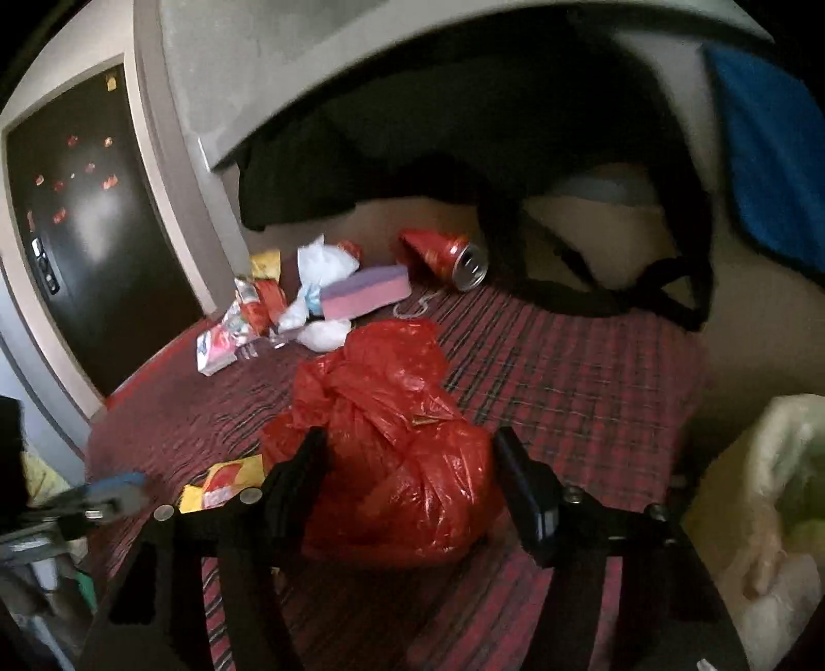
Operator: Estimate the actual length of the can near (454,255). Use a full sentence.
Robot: The longest measurement of the can near (454,255) is around 3.6 in.
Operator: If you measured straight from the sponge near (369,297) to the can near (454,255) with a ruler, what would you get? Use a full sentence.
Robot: The distance separating the sponge near (369,297) and the can near (454,255) is roughly 3.7 in.
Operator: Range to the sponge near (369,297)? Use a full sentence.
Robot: The estimated depth of the sponge near (369,297) from the camera is 12.3 in.
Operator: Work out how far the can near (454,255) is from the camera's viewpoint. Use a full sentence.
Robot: Along the camera's viewing axis, the can near (454,255) is 11.5 in out.
